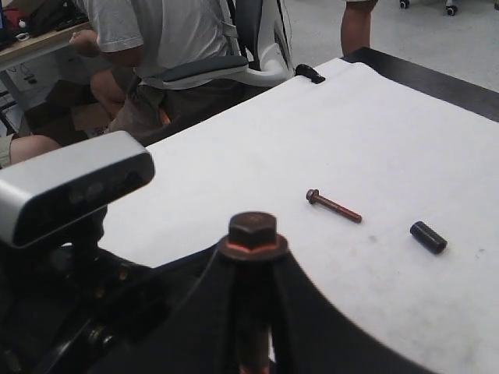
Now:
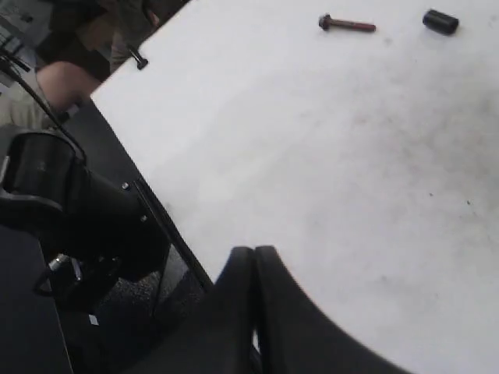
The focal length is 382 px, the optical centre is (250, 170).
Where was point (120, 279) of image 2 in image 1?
out of view
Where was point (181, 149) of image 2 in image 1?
hidden
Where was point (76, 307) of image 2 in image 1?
out of view
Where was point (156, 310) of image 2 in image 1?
out of view
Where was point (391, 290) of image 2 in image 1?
out of view
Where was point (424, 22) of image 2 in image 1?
[411, 231]
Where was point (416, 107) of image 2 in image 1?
[395, 330]
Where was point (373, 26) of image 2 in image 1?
[359, 217]
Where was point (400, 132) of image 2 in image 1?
hidden
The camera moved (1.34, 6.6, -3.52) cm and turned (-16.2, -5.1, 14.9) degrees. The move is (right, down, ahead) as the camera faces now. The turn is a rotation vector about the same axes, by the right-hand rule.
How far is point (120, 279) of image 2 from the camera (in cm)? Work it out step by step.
Match in image 1: out of view, so can't triangulate
Depth by eye ≈ 45.1 cm
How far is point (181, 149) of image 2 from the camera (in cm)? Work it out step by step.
Match in image 1: hidden, so can't triangulate
Depth by eye ≈ 52.2 cm
